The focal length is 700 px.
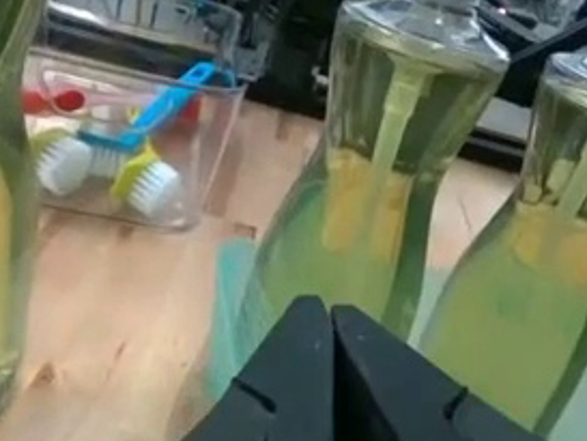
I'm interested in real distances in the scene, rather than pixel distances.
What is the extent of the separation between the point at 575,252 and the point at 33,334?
24.2 centimetres

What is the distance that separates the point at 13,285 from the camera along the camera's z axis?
0.267 metres

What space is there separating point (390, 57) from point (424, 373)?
0.577 ft

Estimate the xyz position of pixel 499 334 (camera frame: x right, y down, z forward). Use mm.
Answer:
(85, 47, 292)

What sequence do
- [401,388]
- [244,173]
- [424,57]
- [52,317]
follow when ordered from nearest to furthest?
[401,388] < [424,57] < [52,317] < [244,173]

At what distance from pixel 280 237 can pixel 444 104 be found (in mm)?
85

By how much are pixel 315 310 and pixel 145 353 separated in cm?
25.1

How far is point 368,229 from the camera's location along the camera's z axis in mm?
264

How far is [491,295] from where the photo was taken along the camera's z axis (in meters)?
0.291

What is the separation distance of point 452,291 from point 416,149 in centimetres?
8.5

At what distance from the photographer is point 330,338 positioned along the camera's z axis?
9.0 cm

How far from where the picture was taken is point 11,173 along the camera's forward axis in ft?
0.816

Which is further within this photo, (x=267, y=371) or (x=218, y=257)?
(x=218, y=257)

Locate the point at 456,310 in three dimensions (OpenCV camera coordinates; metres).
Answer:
(0.070, 0.039, 0.303)

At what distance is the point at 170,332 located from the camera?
35.1 cm

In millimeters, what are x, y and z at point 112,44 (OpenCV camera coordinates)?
(-179, -175, 683)

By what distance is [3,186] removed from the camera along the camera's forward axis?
246 millimetres

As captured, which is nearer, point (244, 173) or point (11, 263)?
point (11, 263)

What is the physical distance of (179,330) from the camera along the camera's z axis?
1.162 ft

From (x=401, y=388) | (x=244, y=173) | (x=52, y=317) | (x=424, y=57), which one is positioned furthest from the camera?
(x=244, y=173)

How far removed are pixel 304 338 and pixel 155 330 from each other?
0.273m

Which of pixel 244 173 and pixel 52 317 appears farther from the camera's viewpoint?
pixel 244 173

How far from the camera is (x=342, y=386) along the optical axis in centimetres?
8.5
